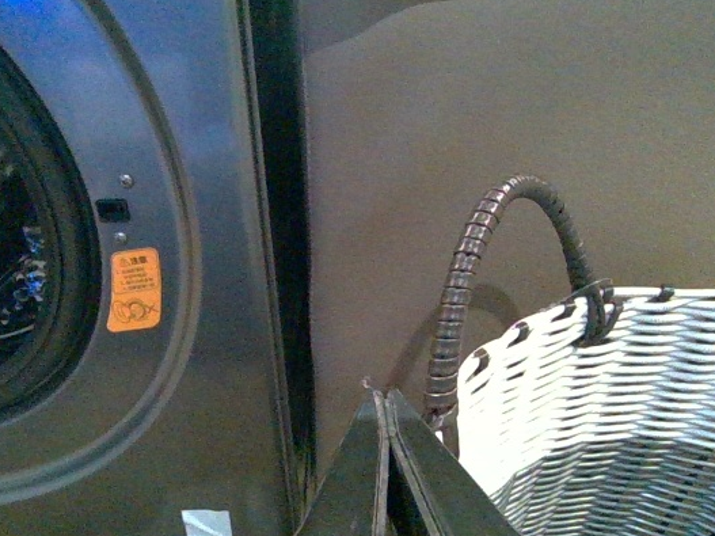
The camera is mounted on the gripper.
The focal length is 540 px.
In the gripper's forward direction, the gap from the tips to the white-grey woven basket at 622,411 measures 7.3 in.
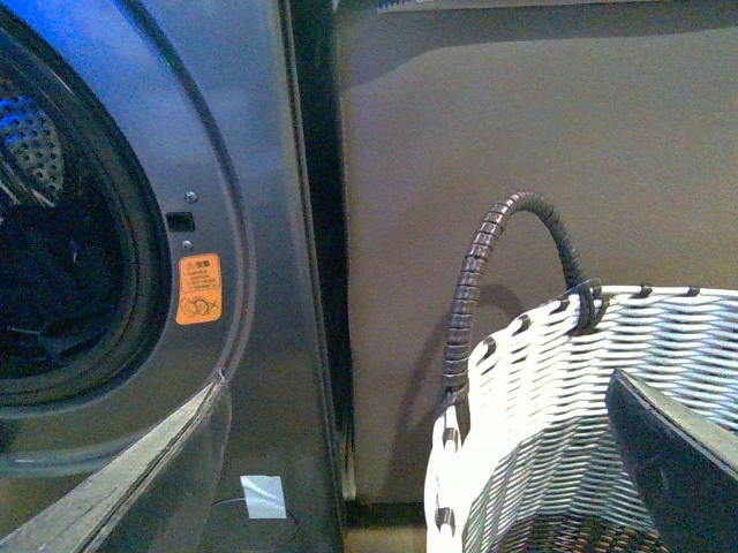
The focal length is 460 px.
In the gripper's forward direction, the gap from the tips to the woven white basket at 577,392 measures 7.4 in.
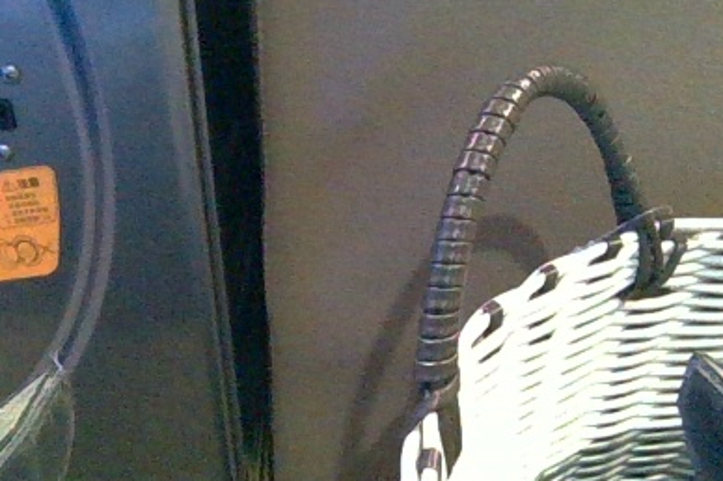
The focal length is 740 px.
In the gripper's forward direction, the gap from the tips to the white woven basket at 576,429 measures 7.0 in.
